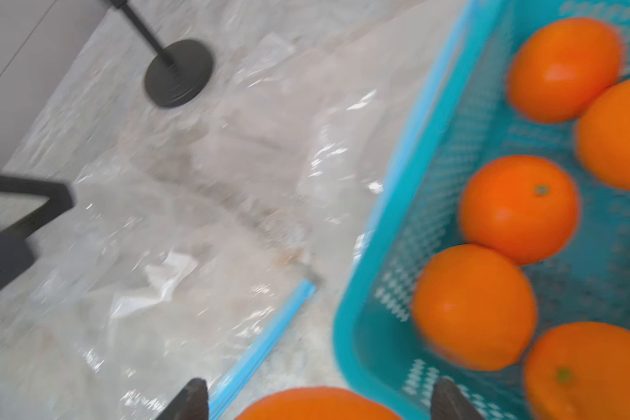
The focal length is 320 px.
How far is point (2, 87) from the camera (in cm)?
56.0
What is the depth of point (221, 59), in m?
0.494
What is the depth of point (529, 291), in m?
0.205
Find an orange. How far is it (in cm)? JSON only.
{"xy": [520, 197], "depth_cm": 21.8}
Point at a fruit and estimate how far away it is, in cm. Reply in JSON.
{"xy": [473, 299], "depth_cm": 20.2}
